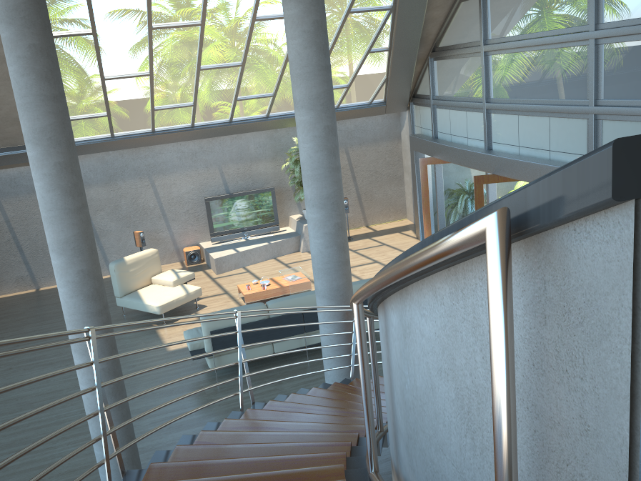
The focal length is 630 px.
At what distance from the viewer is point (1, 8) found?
190 inches

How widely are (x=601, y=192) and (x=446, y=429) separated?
0.98 meters

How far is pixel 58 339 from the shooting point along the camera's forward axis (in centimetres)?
1041

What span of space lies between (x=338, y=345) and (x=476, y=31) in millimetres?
6422

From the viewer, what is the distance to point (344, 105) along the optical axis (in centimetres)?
1342

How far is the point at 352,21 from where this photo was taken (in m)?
10.3

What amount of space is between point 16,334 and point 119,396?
6.09 m

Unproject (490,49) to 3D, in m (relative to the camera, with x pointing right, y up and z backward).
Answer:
(2.60, 2.91, -9.67)

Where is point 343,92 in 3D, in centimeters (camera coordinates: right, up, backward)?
(46, 299, -1280)

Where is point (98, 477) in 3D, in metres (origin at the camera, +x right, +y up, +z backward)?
(-2.29, -2.44, -6.53)

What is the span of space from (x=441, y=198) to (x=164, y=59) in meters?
5.73

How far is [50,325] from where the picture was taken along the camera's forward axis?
1111cm

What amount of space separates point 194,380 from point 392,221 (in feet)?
27.7

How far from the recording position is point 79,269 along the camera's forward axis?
5.37 m

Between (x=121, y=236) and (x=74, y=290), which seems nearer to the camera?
(x=74, y=290)

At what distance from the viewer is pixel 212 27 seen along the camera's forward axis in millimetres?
9497

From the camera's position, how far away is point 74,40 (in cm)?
896

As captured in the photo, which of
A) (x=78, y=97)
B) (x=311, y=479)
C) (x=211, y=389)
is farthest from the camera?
(x=78, y=97)

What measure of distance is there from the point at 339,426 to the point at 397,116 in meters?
12.1

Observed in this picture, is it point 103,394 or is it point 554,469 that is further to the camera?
point 103,394

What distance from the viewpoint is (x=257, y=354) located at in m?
8.43

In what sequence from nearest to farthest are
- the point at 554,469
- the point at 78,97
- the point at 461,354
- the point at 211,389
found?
the point at 554,469 → the point at 461,354 → the point at 211,389 → the point at 78,97

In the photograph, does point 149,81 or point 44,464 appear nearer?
point 44,464
